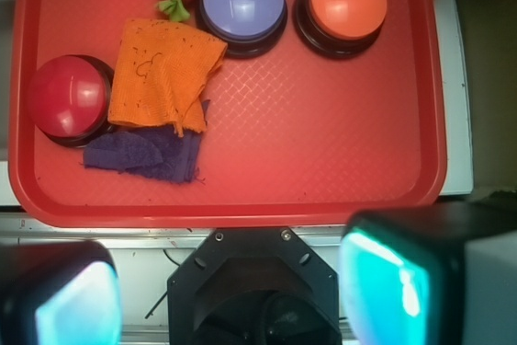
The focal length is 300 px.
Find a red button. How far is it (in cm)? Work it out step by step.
Position in the image: (67, 97)
Edges: (65, 144), (72, 55)
Apparent size = √((72 − 65)² + (144 − 55)²) = 89 px
Physical size ≈ 7.7 cm
Distance = focal length × physical size / apparent size = 300 × 7.7 / 89 = 26.0 cm
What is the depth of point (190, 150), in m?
0.264
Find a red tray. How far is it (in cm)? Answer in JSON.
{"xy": [337, 165], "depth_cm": 28.0}
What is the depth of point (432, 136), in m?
0.274
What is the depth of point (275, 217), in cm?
26.4
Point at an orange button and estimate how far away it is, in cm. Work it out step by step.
Position in the image: (346, 5)
Edges: (309, 1), (387, 1)
Apparent size = 387 − 309 = 78 px
Physical size ≈ 6.9 cm
Distance = focal length × physical size / apparent size = 300 × 6.9 / 78 = 26.5 cm
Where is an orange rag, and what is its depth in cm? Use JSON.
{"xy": [161, 75], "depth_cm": 23.6}
